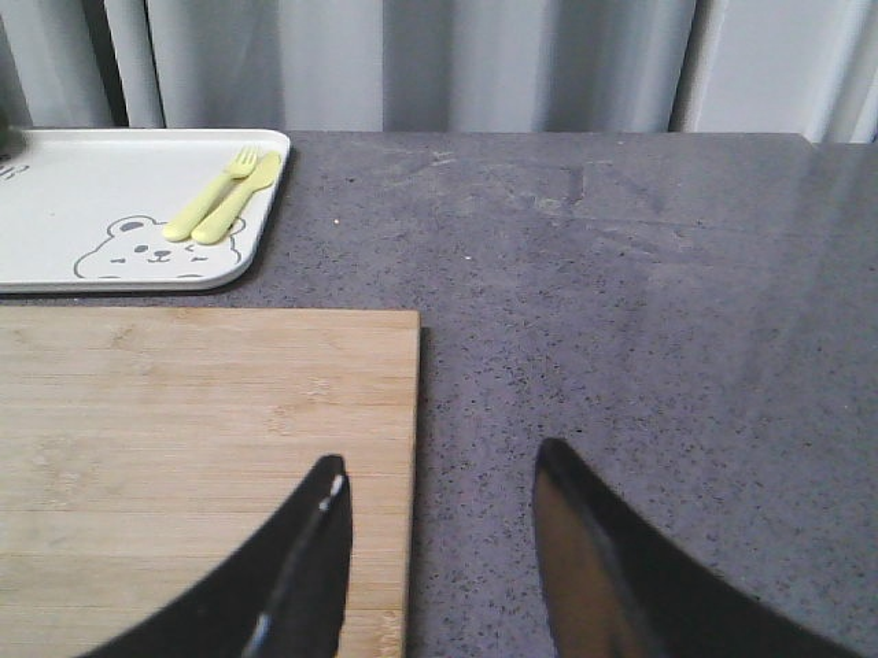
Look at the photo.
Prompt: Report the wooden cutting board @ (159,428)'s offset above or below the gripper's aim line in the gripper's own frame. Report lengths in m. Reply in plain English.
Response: You'd move 0.103m down.

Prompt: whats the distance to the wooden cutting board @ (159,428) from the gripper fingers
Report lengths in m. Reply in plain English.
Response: Approximately 0.267m.

